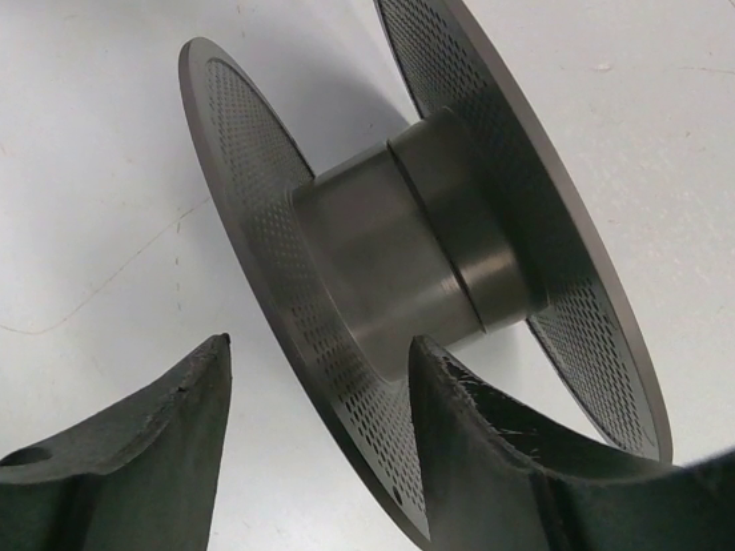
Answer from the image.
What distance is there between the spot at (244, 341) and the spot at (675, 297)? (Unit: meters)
about 0.230 meters
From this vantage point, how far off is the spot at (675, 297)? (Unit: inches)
about 11.9 inches
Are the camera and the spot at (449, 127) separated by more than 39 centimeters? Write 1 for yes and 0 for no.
0
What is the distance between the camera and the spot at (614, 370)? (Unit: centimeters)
about 16.3 centimeters
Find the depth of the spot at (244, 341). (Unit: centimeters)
about 32.5 centimeters
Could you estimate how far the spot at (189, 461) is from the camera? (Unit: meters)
about 0.097 meters
